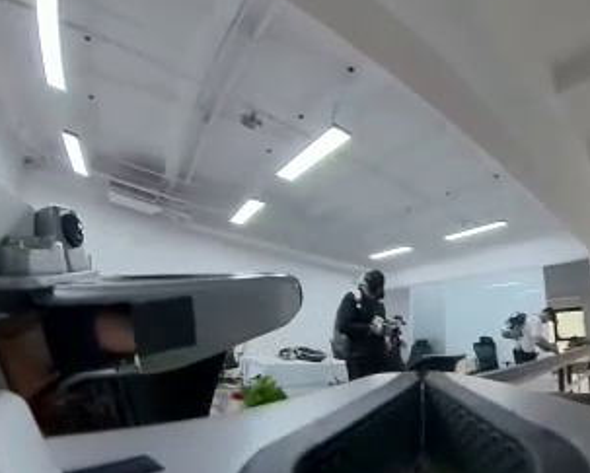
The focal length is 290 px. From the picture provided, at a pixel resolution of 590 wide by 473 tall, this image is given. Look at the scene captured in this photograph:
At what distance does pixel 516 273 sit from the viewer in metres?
4.691

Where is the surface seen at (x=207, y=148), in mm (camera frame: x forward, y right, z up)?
(4914, -1447, 1366)

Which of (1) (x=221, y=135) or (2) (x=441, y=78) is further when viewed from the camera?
(1) (x=221, y=135)

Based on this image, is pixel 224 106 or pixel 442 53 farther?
pixel 224 106

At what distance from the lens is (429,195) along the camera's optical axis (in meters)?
5.239

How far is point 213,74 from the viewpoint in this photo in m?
3.196

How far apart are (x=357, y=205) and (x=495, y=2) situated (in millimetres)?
4832

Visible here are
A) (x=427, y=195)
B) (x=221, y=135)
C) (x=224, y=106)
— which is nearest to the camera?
(x=224, y=106)

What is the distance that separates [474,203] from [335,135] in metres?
3.921

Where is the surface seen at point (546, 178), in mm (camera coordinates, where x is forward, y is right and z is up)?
(1433, 1617, 407)

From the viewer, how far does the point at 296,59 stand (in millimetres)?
2944

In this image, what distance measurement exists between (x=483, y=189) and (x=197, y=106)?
15.829ft

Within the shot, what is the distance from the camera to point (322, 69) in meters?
3.007

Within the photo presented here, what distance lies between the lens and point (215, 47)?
282.4 cm

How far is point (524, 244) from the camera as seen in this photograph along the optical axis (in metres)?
4.620

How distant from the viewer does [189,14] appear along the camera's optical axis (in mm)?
2492

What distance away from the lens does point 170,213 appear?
592.8 cm

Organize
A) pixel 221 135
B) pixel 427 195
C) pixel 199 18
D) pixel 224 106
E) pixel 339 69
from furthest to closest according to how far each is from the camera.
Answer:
pixel 427 195, pixel 221 135, pixel 224 106, pixel 339 69, pixel 199 18

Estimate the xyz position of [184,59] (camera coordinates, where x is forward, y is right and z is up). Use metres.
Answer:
(3.048, -1.300, 1.819)

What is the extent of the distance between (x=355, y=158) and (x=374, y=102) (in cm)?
132.1

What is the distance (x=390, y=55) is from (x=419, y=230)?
599.5cm

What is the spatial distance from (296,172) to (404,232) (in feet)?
13.686
